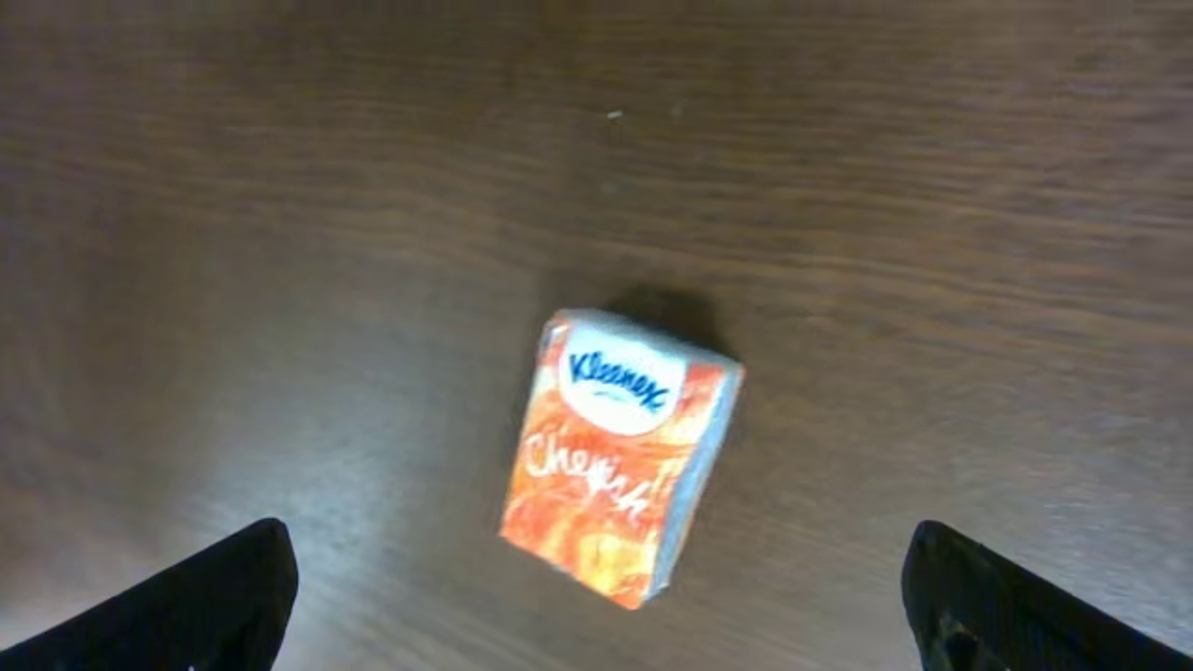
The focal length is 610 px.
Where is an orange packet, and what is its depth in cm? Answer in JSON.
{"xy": [630, 392], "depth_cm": 16.2}
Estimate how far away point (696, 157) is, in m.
0.177
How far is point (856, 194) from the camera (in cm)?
16.1
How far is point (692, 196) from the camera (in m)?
0.179
